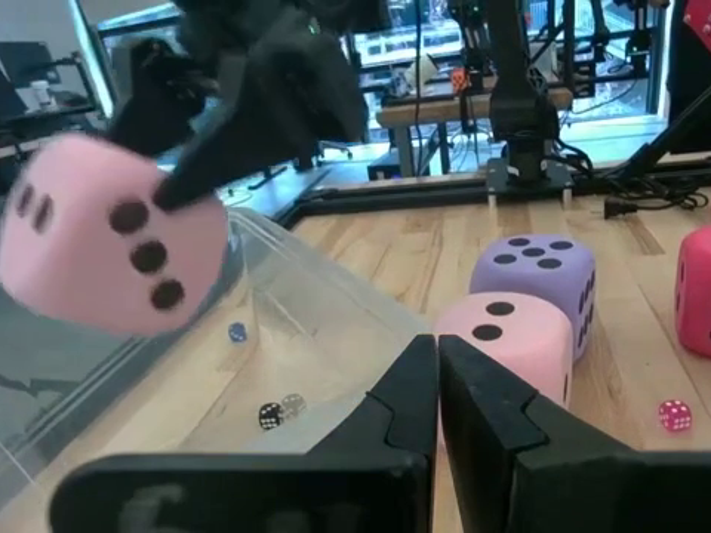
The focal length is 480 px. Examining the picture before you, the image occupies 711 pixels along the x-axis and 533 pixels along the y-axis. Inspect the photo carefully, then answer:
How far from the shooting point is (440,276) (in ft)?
1.726

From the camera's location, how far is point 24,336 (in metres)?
0.338

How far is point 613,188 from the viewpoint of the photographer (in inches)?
25.73

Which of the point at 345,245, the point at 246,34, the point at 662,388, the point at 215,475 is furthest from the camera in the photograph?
the point at 345,245

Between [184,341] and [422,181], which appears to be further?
[422,181]

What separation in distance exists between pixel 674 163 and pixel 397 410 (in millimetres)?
778

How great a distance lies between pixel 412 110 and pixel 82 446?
1798 mm

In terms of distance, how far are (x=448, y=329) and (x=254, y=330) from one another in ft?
0.860

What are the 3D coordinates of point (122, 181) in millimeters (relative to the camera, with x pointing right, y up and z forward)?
(-101, 37, 219)

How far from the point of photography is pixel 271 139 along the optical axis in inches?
9.50

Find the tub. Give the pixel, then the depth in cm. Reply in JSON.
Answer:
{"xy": [268, 416], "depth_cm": 35.7}

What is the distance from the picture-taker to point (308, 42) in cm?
20.7

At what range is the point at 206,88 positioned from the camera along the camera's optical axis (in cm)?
29.2

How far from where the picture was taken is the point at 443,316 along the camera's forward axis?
29.1 centimetres

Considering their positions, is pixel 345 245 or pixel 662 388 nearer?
pixel 662 388

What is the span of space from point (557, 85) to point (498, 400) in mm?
2135

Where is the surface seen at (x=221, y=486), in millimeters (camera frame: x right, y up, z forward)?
(-10, -16, 36)

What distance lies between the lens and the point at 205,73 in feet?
0.949
